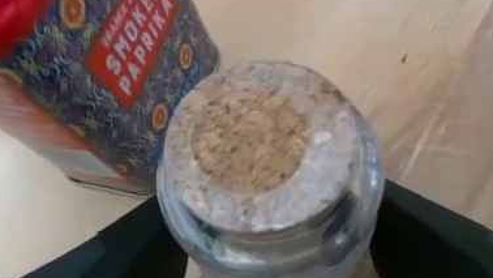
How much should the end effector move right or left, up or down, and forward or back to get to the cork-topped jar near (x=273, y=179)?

0.4cm left / 2.4cm up / 3.5cm back.

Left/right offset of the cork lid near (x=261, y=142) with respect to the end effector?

0.5cm left.

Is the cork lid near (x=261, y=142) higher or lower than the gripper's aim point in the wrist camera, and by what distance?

2.8cm up.

